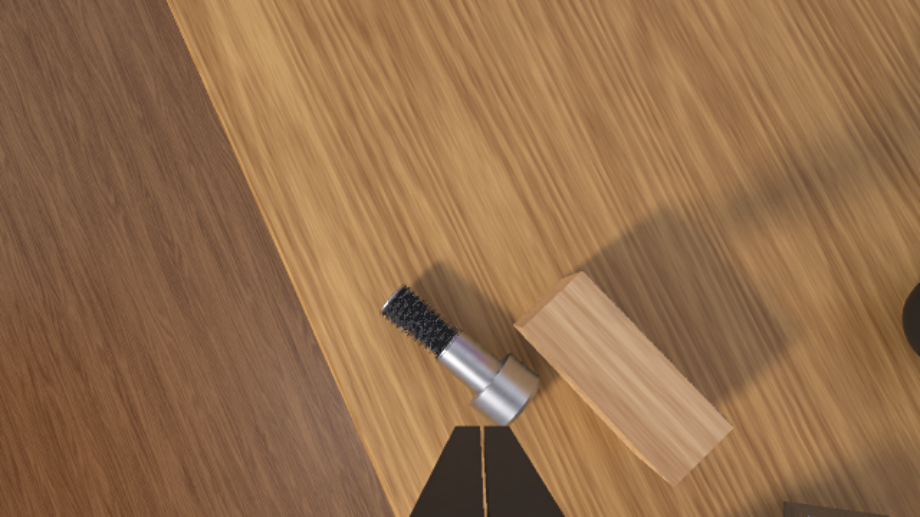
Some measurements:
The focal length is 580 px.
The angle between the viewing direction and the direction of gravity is 6°.
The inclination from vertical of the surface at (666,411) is 90°.
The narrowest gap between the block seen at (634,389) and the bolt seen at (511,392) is 6mm.
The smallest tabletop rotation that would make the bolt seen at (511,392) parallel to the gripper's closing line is 39°.
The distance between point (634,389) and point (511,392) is 43mm.
